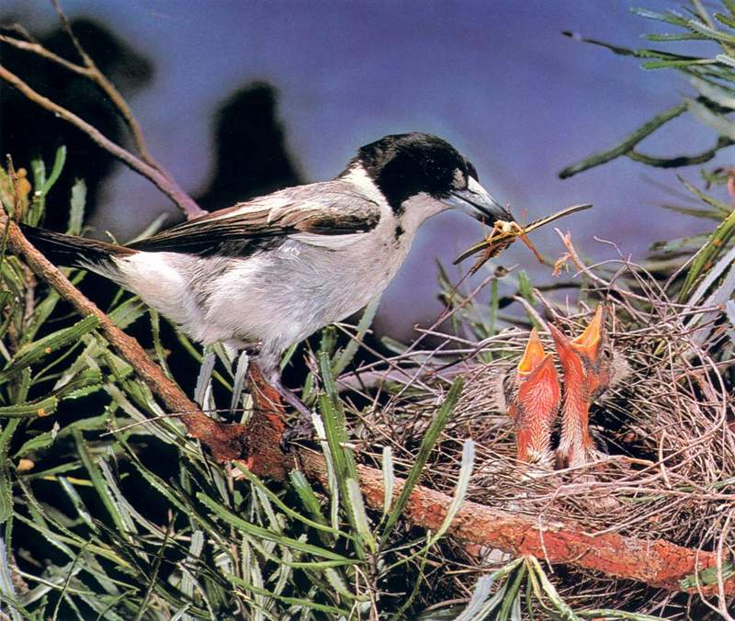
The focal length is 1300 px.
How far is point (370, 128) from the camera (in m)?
0.660
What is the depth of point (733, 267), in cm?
64.3
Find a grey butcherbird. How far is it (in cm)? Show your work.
Location: (291, 251)
Edge pixels: (56, 262), (482, 188)
Span in pixels = √((482 − 56)² + (262 − 188)²) = 432 px
Actual span ≈ 21.5 cm
Depth = focal length × actual span / span in pixels = 1300 × 21.5 / 432 = 64.7 cm
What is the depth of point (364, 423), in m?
0.649
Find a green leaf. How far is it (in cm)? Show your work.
Location: (423, 456)
Edge pixels: (382, 544), (459, 377)
Span in pixels = √((459 − 382)² + (544 − 377)²) = 184 px
Actual span ≈ 7.7 cm
Depth = focal length × actual span / span in pixels = 1300 × 7.7 / 184 = 54.4 cm
